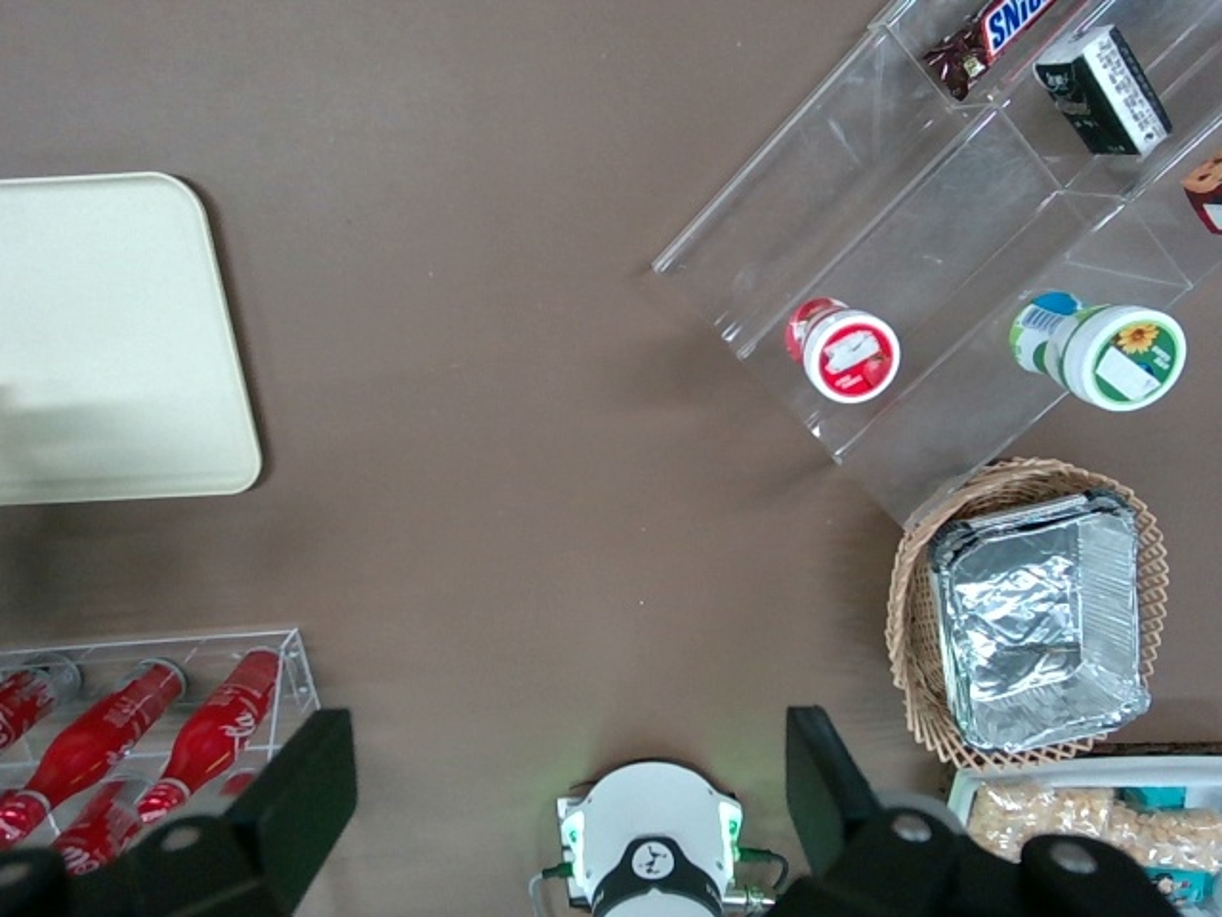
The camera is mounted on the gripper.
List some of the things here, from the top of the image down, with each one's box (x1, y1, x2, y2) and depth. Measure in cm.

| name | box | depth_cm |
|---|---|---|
| clear plastic organizer | [653, 0, 1222, 523] | 56.9 |
| white and red jar | [785, 298, 901, 405] | 43.1 |
| wicker basket | [886, 458, 1169, 770] | 65.7 |
| silver foil package | [928, 489, 1149, 753] | 60.3 |

